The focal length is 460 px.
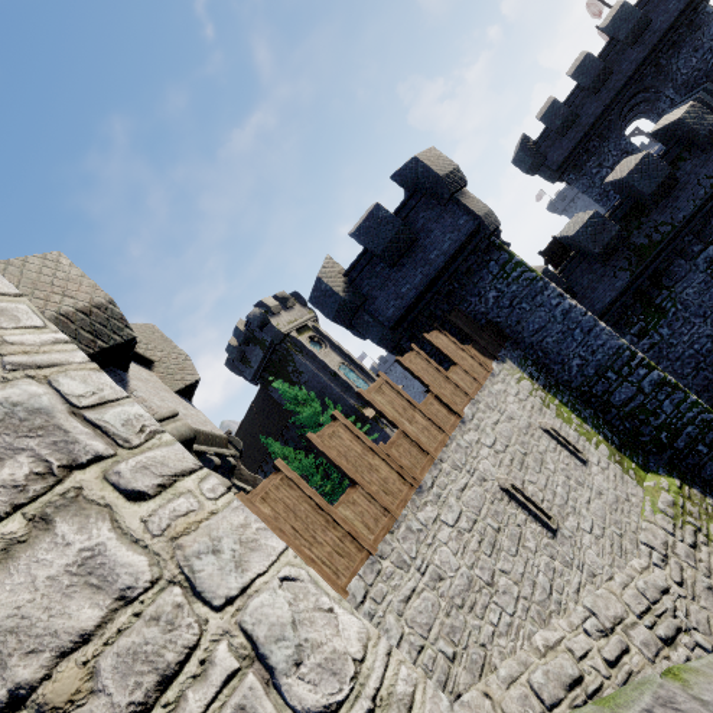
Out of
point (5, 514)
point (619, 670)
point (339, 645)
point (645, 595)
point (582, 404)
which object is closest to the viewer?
point (5, 514)

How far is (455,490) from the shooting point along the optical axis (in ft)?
30.6

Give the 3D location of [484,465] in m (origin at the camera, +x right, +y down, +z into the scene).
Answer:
(2.92, 2.53, 10.38)

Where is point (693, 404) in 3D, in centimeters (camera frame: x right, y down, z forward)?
(1112, 165, 1508)

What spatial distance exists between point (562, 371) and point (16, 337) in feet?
52.8

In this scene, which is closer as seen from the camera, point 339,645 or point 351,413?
point 339,645

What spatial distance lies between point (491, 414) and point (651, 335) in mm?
12589

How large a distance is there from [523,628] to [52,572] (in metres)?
8.19

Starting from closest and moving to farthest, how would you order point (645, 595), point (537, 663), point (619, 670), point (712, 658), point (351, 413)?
1. point (712, 658)
2. point (537, 663)
3. point (619, 670)
4. point (645, 595)
5. point (351, 413)

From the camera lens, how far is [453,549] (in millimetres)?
8177

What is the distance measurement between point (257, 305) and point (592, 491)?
36.1 m

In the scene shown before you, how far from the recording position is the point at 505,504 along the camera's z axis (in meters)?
9.78

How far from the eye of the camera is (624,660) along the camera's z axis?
7.78m

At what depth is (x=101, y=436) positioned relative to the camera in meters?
2.19

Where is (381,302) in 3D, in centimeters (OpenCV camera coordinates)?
(90, -185, 1654)

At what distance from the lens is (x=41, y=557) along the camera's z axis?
5.58 feet

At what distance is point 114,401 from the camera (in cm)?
246

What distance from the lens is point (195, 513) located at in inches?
85.2

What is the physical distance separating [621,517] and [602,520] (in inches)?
36.5

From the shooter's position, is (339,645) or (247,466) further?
(247,466)

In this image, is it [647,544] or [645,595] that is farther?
[647,544]

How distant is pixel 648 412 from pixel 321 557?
1343 centimetres

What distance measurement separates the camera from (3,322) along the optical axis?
2418 millimetres
